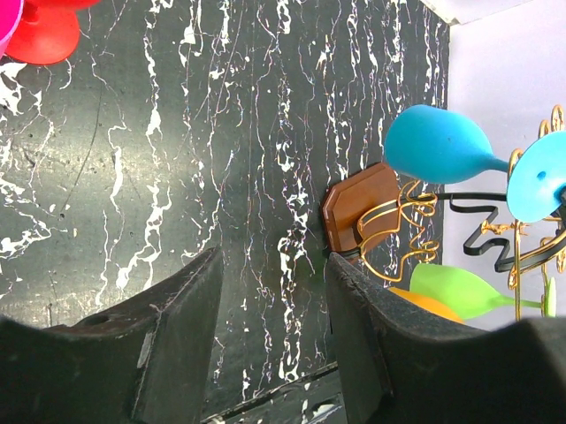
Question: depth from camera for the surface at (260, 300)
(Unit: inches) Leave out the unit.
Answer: 18.2

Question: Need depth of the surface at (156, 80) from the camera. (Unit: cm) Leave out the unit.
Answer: 35.8

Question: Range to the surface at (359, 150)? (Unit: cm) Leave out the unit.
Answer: 59.8

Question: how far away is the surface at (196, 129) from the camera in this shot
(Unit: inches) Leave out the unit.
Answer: 15.4

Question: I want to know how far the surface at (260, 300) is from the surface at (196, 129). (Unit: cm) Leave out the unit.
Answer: 23.3

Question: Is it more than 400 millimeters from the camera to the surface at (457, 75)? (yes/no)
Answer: Yes

